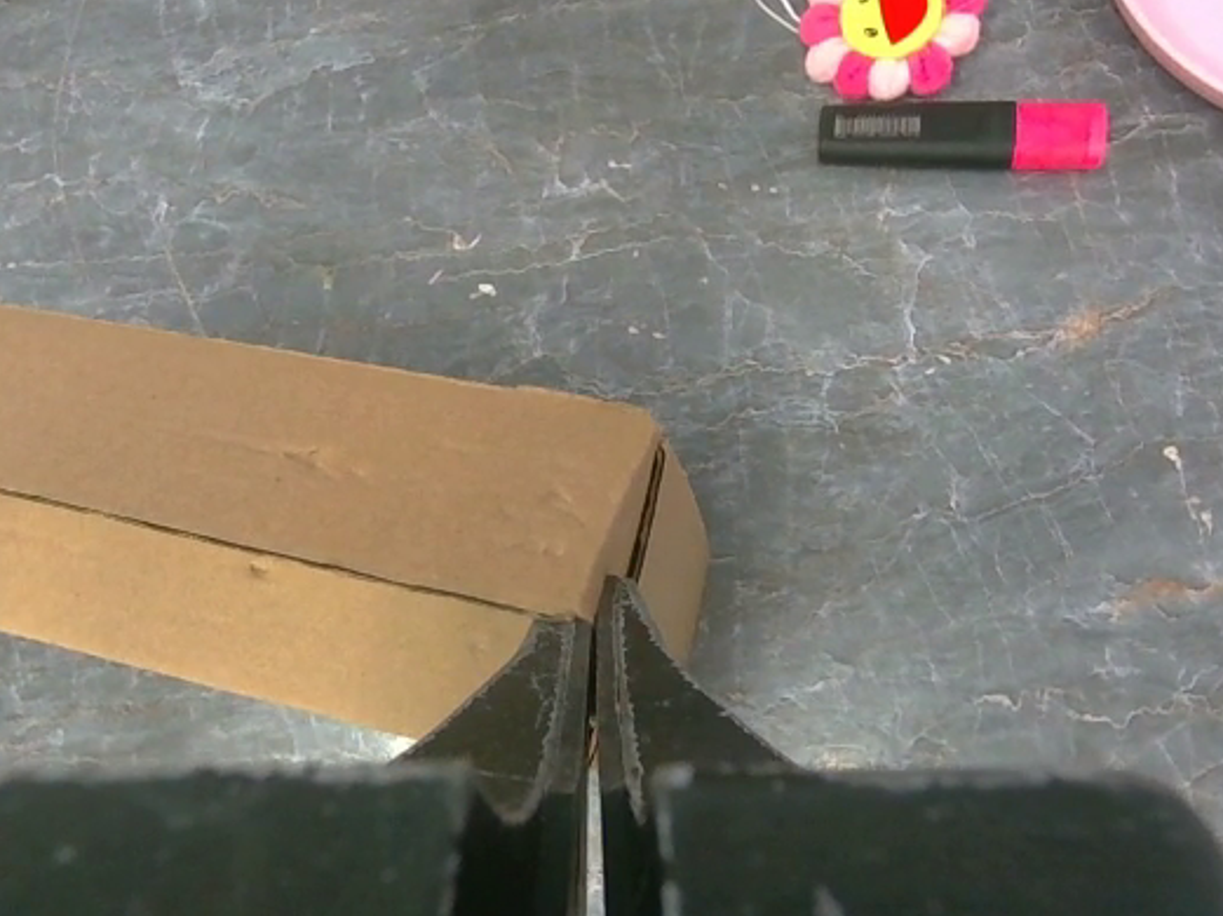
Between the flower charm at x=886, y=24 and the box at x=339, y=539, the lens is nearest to the box.
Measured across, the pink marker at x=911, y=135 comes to 1.0 inches.
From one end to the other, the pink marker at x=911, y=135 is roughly 4.1 inches.
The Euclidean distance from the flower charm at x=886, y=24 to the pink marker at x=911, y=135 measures 1.9 inches.
